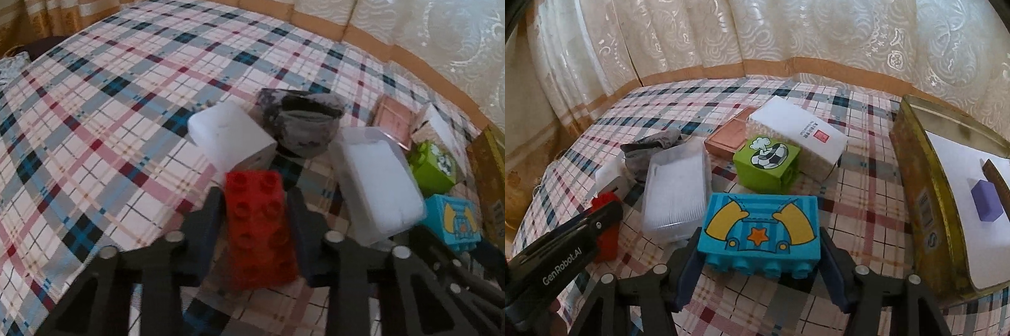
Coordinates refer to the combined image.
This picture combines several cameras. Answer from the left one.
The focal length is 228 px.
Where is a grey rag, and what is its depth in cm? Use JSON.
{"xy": [302, 121], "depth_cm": 14.2}
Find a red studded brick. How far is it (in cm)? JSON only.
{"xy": [261, 225], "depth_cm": 10.2}
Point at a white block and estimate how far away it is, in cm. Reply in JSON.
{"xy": [231, 135], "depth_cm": 13.6}
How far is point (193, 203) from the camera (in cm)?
12.6
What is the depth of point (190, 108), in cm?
17.4
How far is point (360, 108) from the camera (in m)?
0.214
